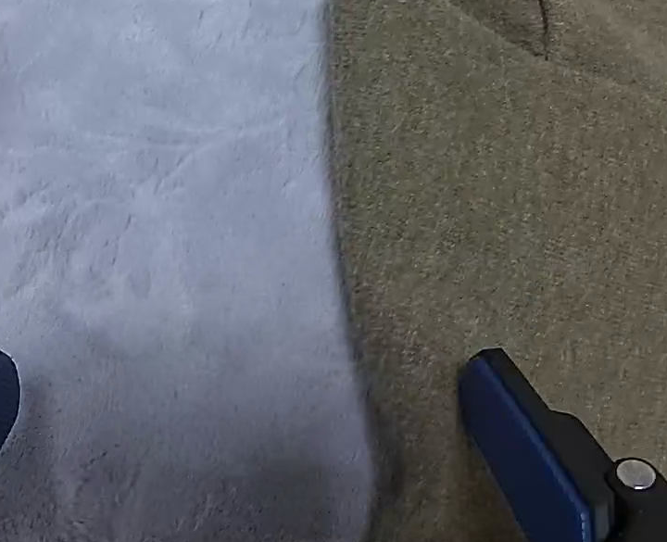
<question>The olive-brown knit sweater near <649, 228> and the point at <1, 501>: distance in cm?</question>
<answer>18.5</answer>
<question>Using depth, how far is the pale lilac plush bedspread near <12, 43> from the point at <655, 331> in cm?</question>
<answer>20.5</answer>
